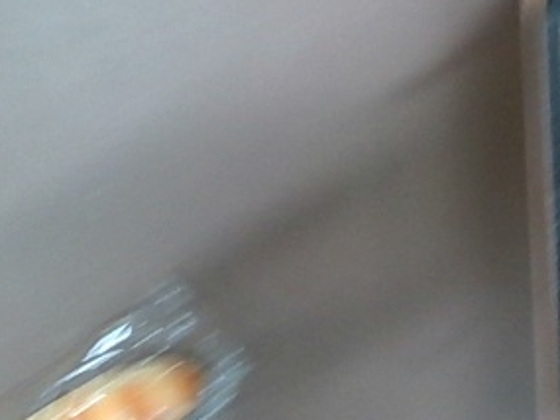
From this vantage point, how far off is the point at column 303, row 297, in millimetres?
480 mm.
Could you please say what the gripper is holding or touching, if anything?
No gripper is visible, so I can't tell.
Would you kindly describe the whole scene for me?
The photo is blurry and mostly shows a plain, greyish-brown surface with soft shadows across it. At the lower left, partly cut off, is a yellow and orange item in shiny, clear plastic. A paler edge runs down the right side, with a dark strip beyond it.
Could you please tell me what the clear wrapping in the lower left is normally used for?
Clear wrapping like this is normally used to cover and protect what is inside it.
